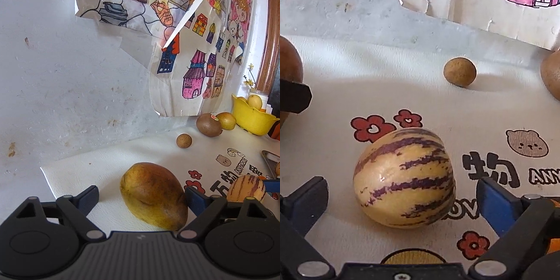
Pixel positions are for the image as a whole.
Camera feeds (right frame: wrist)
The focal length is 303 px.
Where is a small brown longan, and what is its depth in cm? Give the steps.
Position in the image: (460, 72)
Opposite edges: (445, 64), (475, 79)
Size in pixels = √((475 - 445)² + (79 - 64)²) = 34 px
True size ≈ 3.0 cm
Distance = focal length × true size / size in pixels = 303 × 3.0 / 34 = 26.7 cm
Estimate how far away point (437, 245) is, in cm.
14.9
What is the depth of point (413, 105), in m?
0.244
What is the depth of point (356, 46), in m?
0.299
